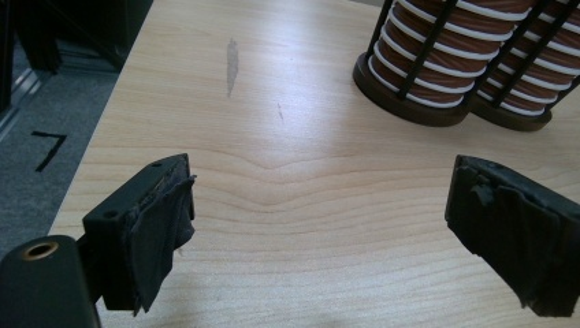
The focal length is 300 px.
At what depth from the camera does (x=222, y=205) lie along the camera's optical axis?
14.3cm

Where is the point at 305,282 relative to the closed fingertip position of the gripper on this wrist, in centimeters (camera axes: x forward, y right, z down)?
(1.2, -0.3, 4.3)

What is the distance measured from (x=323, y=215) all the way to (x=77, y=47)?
4.880 ft

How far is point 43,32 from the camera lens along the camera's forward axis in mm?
1070

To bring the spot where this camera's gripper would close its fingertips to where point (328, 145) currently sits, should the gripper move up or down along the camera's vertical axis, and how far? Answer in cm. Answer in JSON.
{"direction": "up", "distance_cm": 2.0}

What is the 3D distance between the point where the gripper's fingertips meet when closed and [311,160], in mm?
67

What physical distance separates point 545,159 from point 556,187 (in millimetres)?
37

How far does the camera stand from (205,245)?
0.127 meters

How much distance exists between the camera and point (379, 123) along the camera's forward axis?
226mm

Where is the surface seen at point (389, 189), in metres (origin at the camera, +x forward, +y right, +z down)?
(0.177, 0.059, 0.015)

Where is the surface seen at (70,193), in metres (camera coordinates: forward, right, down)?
(0.130, -0.097, 0.013)

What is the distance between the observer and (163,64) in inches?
8.54

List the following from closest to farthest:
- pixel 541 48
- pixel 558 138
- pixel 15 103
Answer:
1. pixel 541 48
2. pixel 558 138
3. pixel 15 103

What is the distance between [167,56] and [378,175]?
0.177 meters

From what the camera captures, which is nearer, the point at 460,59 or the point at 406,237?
the point at 406,237

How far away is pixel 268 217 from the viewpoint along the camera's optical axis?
14.4 centimetres

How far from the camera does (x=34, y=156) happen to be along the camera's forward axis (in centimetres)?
89.1

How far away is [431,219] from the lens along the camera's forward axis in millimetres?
167

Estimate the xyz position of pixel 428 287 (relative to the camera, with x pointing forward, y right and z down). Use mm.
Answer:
(137, 64, 57)

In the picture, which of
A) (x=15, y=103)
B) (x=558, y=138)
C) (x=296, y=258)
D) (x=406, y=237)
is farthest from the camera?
(x=15, y=103)

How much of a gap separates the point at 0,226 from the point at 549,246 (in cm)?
103.5

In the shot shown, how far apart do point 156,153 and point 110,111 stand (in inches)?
1.74

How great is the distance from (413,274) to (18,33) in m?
1.497

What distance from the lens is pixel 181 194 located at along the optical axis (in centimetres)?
8.6

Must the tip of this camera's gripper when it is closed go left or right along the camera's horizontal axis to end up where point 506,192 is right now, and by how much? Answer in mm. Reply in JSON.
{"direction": "right", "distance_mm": 46}

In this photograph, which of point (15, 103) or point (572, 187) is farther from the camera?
point (15, 103)

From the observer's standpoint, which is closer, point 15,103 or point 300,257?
point 300,257
